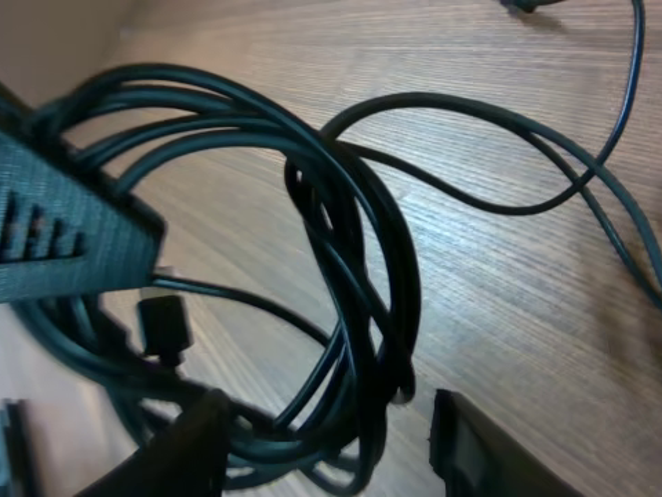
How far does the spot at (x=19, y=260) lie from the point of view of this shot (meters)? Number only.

0.099

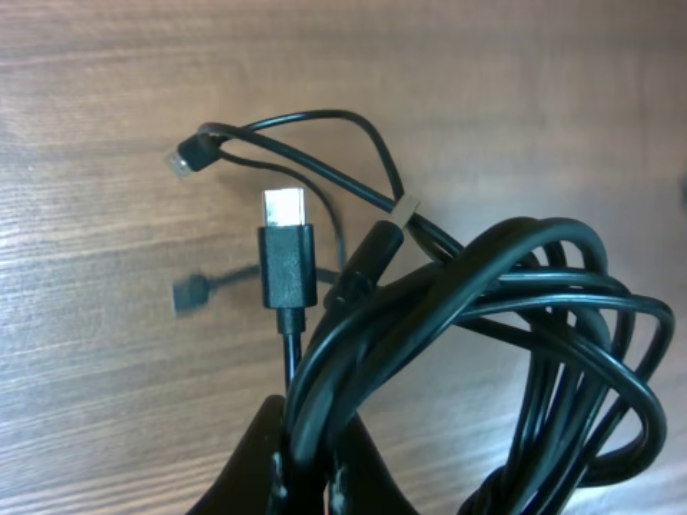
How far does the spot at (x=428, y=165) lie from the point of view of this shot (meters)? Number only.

0.313

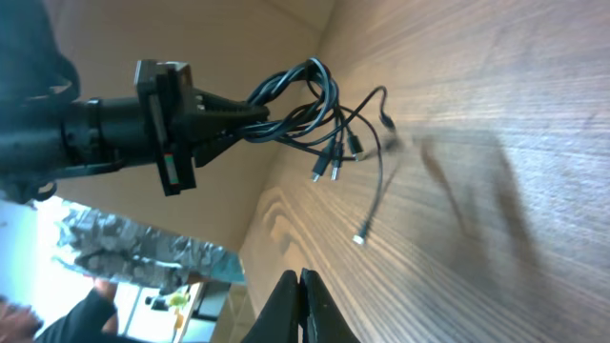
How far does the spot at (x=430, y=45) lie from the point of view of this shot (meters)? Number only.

0.383

